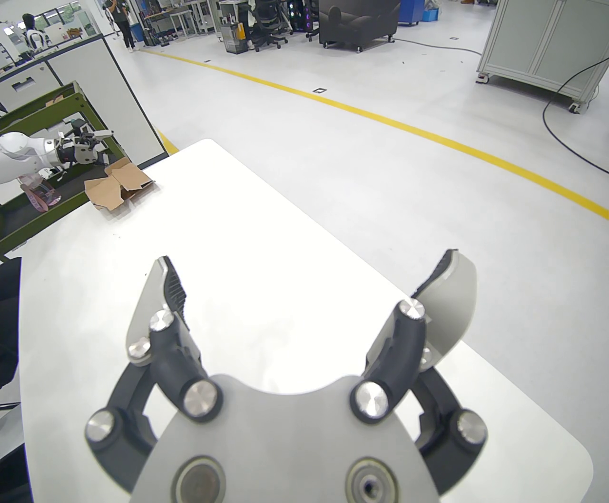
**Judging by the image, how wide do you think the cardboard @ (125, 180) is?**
14 cm

